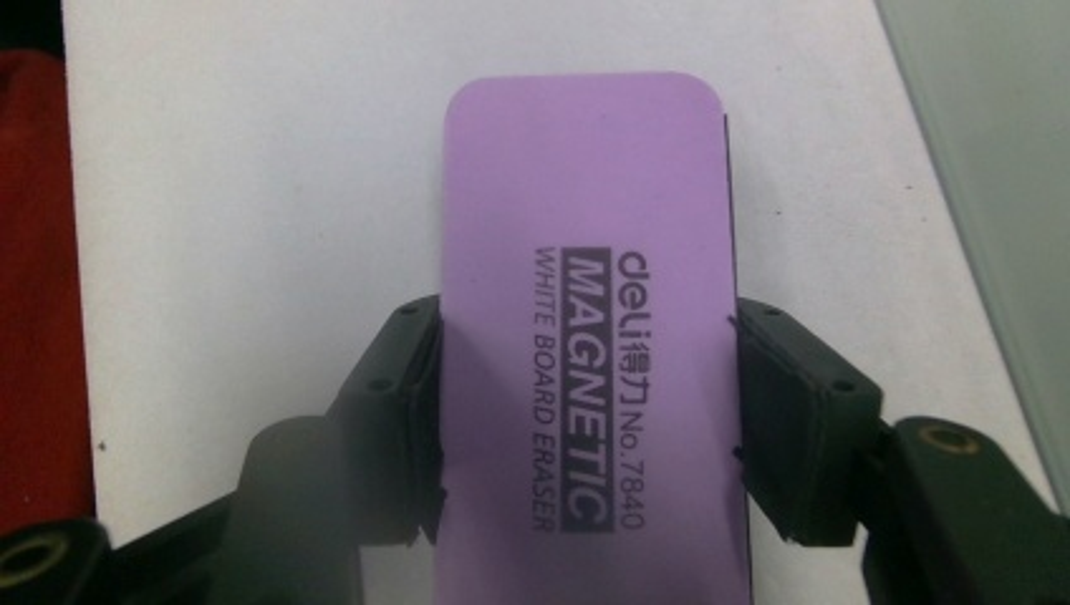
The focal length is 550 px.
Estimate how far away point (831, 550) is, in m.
0.10
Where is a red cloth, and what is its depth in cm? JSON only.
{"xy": [46, 455], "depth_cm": 18.1}
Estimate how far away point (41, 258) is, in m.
0.20
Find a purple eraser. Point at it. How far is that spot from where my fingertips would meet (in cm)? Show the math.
Where the fingertips would meet: pixel (577, 334), depth ≈ 11.2 cm
Purple eraser: pixel (596, 515), depth ≈ 7.7 cm
Forward = object depth - fingertip depth = 7.7 - 11.2 = -3.5 cm
Right of the fingertips ≈ 0.0 cm
Down from the fingertips ≈ 2.3 cm
Distance = sqrt(forward^2 + right^2 + down^2) = sqrt((-3.5)^2 + 0.0^2 + 2.3^2) = 4.2 cm
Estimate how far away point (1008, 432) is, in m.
0.11
